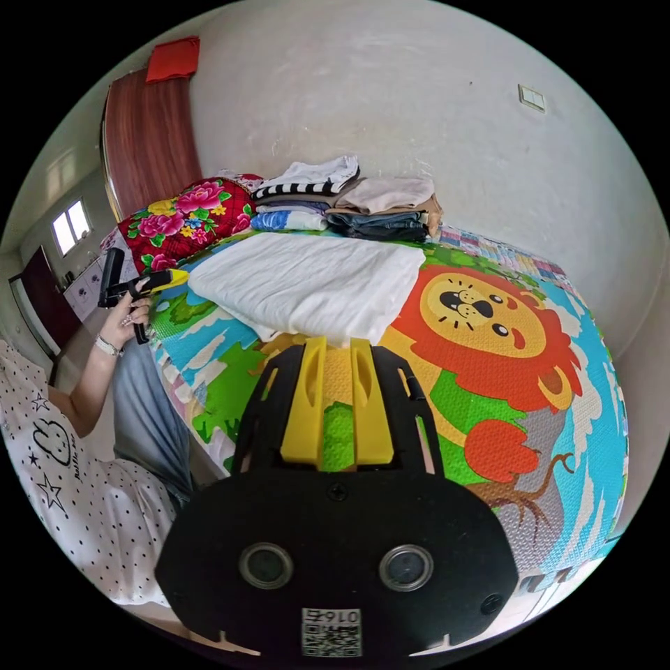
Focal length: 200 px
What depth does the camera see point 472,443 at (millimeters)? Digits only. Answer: 203
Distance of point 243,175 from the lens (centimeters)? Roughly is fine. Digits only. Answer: 107
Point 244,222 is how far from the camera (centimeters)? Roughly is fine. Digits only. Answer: 105
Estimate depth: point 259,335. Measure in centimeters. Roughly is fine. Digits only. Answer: 38
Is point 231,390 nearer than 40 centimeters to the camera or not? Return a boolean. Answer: true
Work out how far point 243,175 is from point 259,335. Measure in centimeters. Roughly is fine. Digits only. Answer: 154
